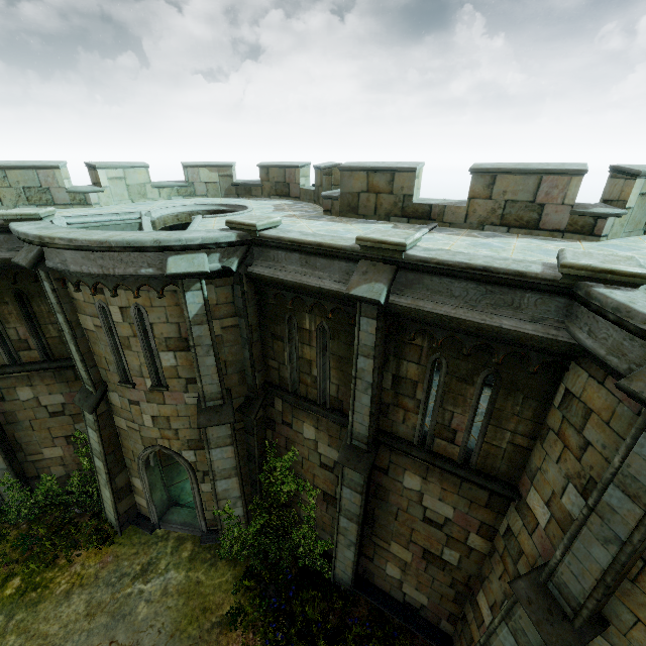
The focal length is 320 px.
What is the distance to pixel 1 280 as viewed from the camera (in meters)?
9.44

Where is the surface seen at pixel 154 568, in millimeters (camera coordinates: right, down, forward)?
(-5516, 8067, 10602)

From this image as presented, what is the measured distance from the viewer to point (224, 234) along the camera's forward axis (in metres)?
7.25

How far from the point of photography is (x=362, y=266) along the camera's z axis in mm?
6191

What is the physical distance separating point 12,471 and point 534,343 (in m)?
16.2

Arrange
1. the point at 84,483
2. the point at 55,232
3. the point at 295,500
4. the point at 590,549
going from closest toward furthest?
the point at 590,549
the point at 55,232
the point at 295,500
the point at 84,483

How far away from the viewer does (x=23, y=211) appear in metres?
8.61

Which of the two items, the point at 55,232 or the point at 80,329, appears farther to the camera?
the point at 80,329

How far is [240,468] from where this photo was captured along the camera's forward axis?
9.88m

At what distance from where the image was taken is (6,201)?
1147 centimetres

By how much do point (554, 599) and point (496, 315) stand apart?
15.1ft

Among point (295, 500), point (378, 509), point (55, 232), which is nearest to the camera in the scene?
point (55, 232)

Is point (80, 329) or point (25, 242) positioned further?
point (80, 329)

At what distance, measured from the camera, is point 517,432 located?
617cm

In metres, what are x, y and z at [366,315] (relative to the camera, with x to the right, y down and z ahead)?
(0.87, -0.15, 6.43)

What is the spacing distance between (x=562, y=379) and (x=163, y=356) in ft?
29.2

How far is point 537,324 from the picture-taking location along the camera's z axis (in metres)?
5.10

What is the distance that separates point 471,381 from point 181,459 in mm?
8767

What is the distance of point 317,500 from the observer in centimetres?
1014

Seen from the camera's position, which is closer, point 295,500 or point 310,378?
point 310,378

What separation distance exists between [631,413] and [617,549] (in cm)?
176

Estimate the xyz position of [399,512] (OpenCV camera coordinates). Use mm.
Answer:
(2004, 4976, 8492)

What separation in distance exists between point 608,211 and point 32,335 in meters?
16.0
